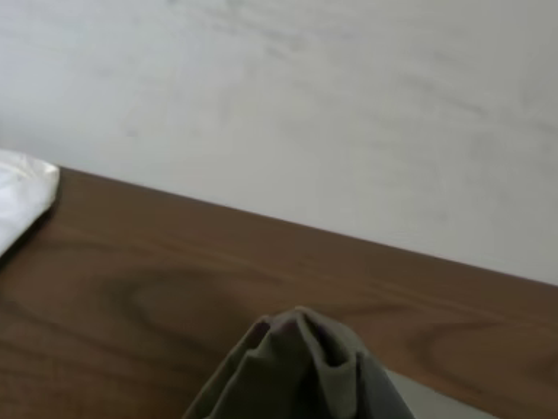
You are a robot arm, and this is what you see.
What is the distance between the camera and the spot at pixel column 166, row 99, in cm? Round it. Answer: Maybe 33 cm.
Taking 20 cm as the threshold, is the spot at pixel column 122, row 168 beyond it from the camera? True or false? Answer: True.
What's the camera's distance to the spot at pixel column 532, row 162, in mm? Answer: Looks like 341 mm.
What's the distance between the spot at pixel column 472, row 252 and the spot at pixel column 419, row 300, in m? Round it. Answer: It's about 0.08 m.
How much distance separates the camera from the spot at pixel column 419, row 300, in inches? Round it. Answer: It's about 14 in away.
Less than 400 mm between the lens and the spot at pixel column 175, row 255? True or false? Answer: True.
